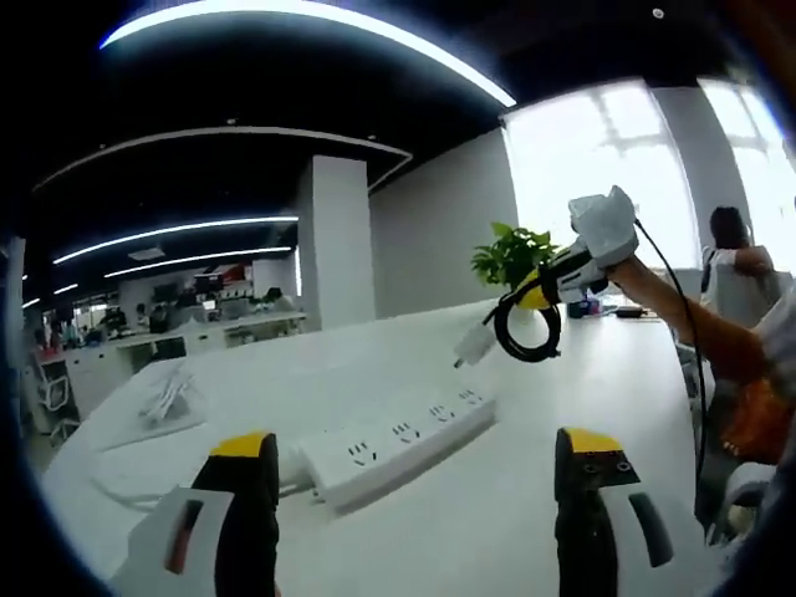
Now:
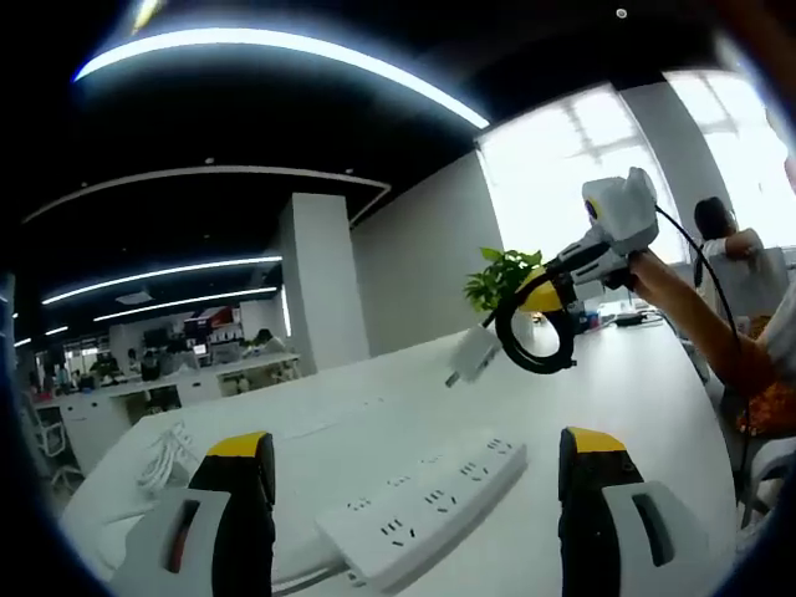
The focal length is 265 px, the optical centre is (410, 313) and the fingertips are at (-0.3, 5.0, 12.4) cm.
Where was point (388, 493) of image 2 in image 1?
[361, 421]
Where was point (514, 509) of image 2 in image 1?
[474, 455]
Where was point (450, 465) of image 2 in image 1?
[421, 405]
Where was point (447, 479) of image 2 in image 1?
[415, 416]
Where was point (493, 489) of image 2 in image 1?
[457, 432]
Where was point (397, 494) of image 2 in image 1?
[368, 422]
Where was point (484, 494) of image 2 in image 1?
[447, 433]
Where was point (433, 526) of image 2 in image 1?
[393, 453]
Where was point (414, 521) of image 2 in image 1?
[379, 446]
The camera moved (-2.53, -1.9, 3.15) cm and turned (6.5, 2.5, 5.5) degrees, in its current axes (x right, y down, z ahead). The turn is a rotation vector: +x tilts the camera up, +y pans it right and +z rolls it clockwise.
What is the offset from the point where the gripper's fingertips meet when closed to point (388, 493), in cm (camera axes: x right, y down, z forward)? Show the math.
In image 1: (361, 421)
Lens distortion: too large to triangulate
Estimated depth: about 18.3 cm
Right of the camera: about -1.8 cm
Down from the camera: about 15.0 cm
From the fingertips = (right, down, depth) - fingertips = (-1.8, 15.0, 18.3) - (-0.3, 5.0, 12.4) = (-1.5, 10.0, 5.9) cm
Is that point where the fingertips would close? no
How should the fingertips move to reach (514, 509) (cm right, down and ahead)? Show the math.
In image 1: (474, 455)
Lens distortion: too large to triangulate
Estimated depth: about 16.2 cm
Right of the camera: about 8.6 cm
Down from the camera: about 16.2 cm
From the fingertips = (right, down, depth) - fingertips = (8.6, 16.2, 16.2) - (-0.3, 5.0, 12.4) = (8.9, 11.2, 3.8) cm
Is that point where the fingertips would close? no
